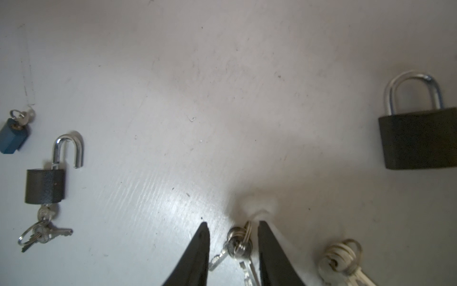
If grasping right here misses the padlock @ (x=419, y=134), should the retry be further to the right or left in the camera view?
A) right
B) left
A
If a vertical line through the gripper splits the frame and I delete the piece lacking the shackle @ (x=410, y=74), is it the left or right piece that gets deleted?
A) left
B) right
A
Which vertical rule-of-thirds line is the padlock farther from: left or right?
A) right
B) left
B
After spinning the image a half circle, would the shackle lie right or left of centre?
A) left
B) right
A
